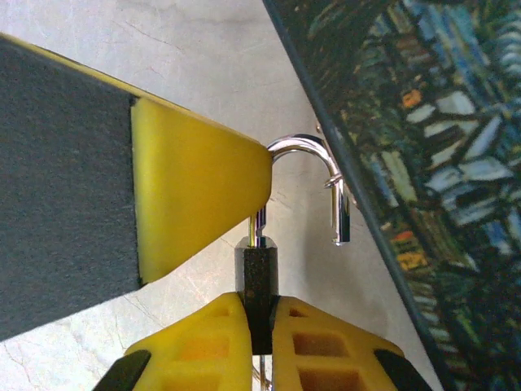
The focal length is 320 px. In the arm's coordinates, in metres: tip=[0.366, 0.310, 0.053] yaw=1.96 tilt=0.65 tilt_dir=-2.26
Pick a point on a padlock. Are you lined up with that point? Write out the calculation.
Padlock: at (257, 269)
Going straight down, the gripper lands at: (293, 292)
Offset right in the image ≈ 0.003 m
Offset up in the image ≈ 0.015 m
Image right, in the arm's axes = (cos(yaw), sin(yaw)) = (cos(1.96), sin(1.96)) = (-0.379, 0.925)
Image up, in the arm's axes = (-sin(yaw), cos(yaw)) = (-0.925, -0.379)
Move = offset right · image right + offset up · image up = 0.003 · (-0.379, 0.925) + 0.015 · (-0.925, -0.379) = (-0.015, -0.003) m
Goal = tip + move = (0.366, 0.310) + (-0.015, -0.003) = (0.351, 0.307) m
Length of the move = √((-0.015)² + (-0.003)²) = 0.015 m
Lined up (within 0.02 m)? 0.015 < 0.02, so yes
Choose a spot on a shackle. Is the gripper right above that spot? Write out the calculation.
Shackle: at (305, 147)
Going straight down, the gripper lands at: (293, 292)
Offset right in the image ≈ 0.017 m
Offset up in the image ≈ 0.046 m
Image right, in the arm's axes = (cos(yaw), sin(yaw)) = (cos(1.96), sin(1.96)) = (-0.379, 0.925)
Image up, in the arm's axes = (-sin(yaw), cos(yaw)) = (-0.925, -0.379)
Move = offset right · image right + offset up · image up = 0.017 · (-0.379, 0.925) + 0.046 · (-0.925, -0.379) = (-0.049, -0.002) m
Goal = tip + move = (0.366, 0.310) + (-0.049, -0.002) = (0.317, 0.308) m
Length of the move = √((-0.049)² + (-0.002)²) = 0.049 m
Lined up (within 0.02 m)? 0.049 ≥ 0.02, so no
